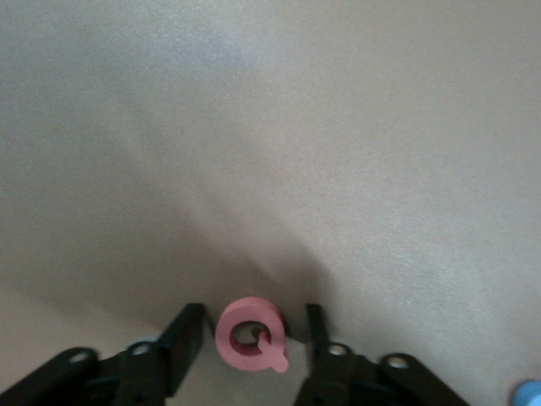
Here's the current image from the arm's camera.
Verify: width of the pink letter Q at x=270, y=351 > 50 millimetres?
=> no
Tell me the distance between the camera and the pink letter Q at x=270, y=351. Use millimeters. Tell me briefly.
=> Looks like 147 millimetres.
